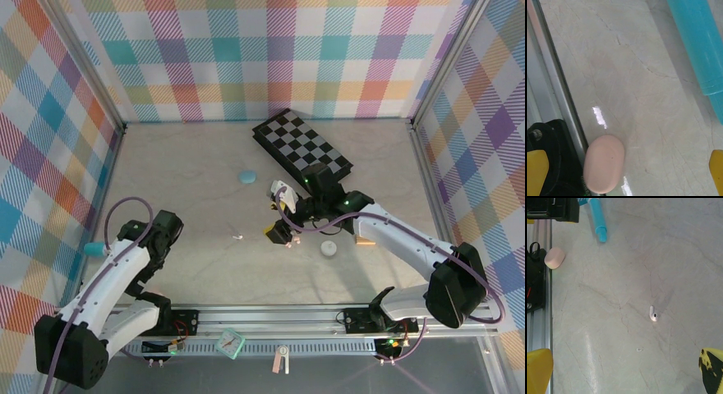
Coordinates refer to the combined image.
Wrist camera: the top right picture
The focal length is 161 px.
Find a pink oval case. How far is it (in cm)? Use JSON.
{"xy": [604, 164], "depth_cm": 16.5}
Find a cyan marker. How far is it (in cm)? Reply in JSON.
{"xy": [705, 53], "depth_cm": 14.9}
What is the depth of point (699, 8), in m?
0.148
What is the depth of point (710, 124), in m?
0.173
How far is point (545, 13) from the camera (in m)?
0.206
